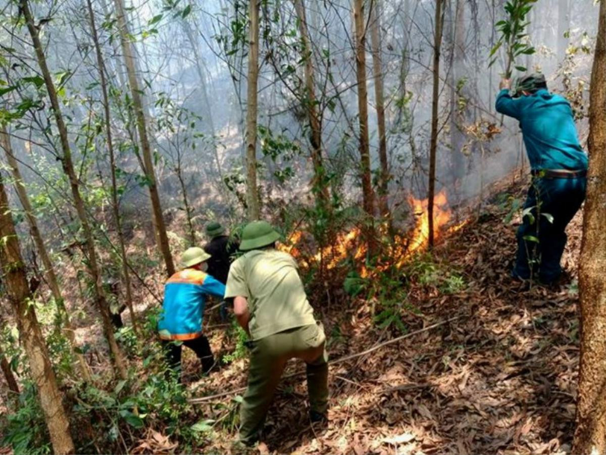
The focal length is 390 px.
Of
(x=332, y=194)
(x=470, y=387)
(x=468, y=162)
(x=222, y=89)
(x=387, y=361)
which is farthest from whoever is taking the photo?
(x=222, y=89)

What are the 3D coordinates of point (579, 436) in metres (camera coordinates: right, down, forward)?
(1.52, 1.15, 2.16)

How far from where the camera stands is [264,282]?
10.7ft

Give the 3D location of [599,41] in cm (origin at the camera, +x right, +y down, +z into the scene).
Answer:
(155, -98, 207)

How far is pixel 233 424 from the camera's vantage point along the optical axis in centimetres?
358

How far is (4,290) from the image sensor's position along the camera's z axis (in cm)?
278

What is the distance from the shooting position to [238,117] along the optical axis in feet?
110

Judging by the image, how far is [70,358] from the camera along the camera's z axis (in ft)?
11.0

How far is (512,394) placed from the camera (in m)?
3.05

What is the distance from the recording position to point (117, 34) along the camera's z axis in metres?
4.81

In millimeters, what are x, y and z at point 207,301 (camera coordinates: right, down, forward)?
(-1725, 1329, 7113)

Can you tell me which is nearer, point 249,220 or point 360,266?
point 249,220

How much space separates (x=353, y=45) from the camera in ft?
16.7

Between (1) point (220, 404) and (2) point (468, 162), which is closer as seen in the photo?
(1) point (220, 404)

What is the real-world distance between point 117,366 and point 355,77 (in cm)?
549

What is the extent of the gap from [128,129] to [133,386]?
397 cm

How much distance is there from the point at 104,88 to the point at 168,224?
529 inches

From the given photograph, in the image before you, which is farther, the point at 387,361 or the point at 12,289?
the point at 387,361

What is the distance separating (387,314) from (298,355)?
1.61 m

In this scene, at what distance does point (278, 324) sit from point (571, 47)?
5.36 metres

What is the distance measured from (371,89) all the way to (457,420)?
1264 inches

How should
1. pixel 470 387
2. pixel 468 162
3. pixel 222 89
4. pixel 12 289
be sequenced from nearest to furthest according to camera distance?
pixel 12 289
pixel 470 387
pixel 468 162
pixel 222 89

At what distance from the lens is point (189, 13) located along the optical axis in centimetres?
408
